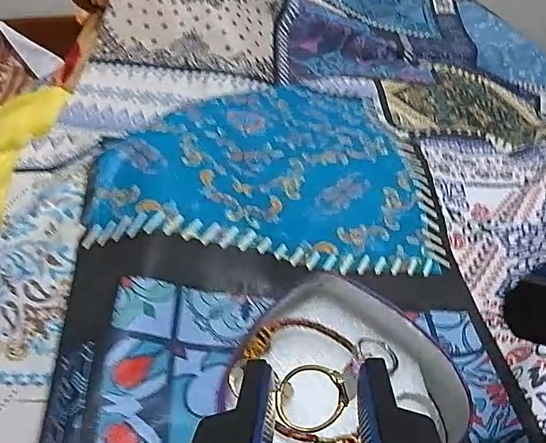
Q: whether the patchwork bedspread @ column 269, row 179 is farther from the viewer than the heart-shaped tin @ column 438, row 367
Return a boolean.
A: true
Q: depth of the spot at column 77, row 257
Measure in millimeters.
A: ~252 mm
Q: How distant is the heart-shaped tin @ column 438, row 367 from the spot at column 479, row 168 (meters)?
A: ~0.219 m
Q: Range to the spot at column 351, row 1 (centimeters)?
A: ~73.7 cm
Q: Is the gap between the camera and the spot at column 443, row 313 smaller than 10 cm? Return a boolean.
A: false
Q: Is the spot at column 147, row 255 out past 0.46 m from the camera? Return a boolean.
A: false
